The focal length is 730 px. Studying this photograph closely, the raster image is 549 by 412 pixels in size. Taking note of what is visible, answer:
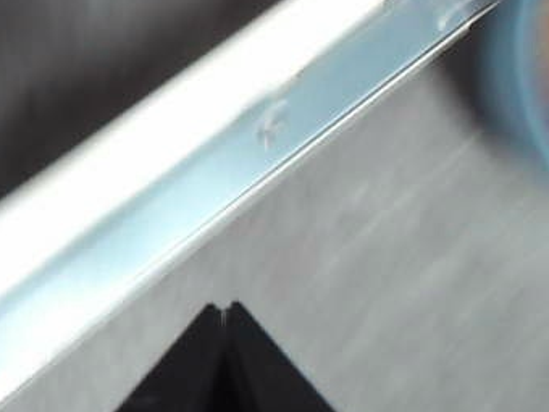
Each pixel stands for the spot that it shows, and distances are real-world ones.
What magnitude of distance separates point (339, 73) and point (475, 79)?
93 millimetres

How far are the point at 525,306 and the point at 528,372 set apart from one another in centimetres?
2.7

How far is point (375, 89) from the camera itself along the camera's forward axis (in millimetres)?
235

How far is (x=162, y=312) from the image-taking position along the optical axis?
25.8 cm

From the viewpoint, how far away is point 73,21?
0.243 meters

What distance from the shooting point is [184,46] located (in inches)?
10.13

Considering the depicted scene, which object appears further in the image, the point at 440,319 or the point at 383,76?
the point at 440,319

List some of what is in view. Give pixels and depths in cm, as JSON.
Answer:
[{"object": "bowl", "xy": [528, 104], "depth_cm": 25.1}]

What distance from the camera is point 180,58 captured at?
0.842 ft

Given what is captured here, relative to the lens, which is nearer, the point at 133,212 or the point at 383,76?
the point at 133,212

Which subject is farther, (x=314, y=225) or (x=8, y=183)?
(x=314, y=225)

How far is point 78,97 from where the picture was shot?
0.245 metres

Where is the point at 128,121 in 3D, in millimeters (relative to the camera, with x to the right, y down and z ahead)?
(-43, -24, 210)

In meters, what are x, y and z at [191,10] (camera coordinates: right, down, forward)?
(-0.030, -0.070, 0.258)

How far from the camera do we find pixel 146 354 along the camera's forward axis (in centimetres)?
25.7

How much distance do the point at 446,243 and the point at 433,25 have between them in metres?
0.095

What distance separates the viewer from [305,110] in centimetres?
22.8

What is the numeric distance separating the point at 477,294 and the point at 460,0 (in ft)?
0.397
